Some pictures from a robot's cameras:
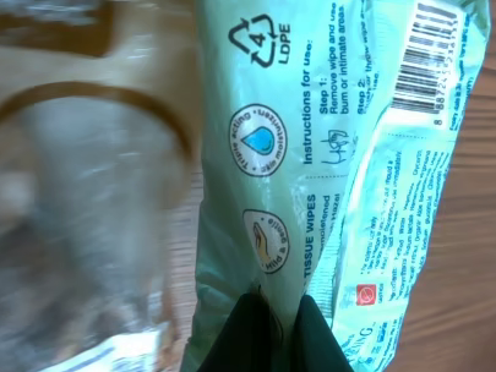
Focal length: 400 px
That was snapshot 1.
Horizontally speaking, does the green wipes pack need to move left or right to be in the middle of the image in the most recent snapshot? left
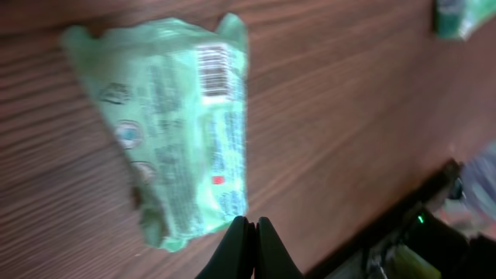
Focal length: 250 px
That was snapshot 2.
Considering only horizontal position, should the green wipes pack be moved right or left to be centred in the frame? right
